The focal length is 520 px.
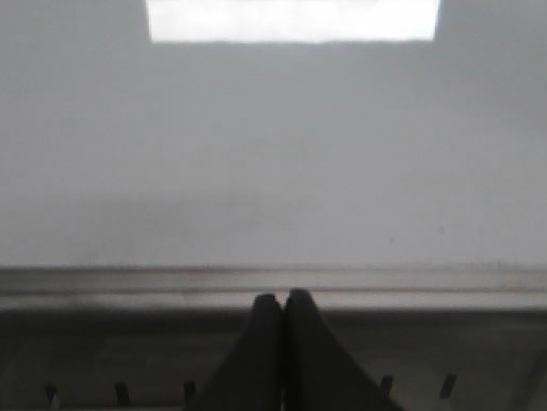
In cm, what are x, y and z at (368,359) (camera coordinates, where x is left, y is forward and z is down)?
(-5.4, 29.5, 8.7)

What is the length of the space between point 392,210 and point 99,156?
125 millimetres

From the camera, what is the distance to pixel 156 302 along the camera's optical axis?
8.01 inches

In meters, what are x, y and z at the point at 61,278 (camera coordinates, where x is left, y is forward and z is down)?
(0.082, 0.205, 0.028)

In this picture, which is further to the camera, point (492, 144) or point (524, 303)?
point (492, 144)

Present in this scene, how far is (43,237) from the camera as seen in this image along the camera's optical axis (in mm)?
210

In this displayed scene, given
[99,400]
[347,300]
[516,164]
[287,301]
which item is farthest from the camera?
[99,400]

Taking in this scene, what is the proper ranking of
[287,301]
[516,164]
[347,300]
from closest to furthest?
1. [287,301]
2. [347,300]
3. [516,164]

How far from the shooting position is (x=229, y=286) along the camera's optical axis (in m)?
0.21

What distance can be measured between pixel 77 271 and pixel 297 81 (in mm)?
122

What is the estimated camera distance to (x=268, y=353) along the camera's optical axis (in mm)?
87

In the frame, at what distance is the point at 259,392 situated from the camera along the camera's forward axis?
7.6cm

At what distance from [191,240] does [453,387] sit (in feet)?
0.65

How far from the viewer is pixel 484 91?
236mm

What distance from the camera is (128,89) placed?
22.5 centimetres

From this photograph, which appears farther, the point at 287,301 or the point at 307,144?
the point at 307,144

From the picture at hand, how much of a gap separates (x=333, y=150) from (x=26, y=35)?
0.14 m

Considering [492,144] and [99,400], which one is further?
[99,400]

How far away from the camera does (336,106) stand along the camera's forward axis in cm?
23.0

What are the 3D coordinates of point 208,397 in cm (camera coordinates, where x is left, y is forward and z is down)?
(0.9, 7.5, 2.7)

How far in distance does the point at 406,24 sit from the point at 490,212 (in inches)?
3.74

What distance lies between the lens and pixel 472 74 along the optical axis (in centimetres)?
23.9

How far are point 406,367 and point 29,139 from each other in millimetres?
230
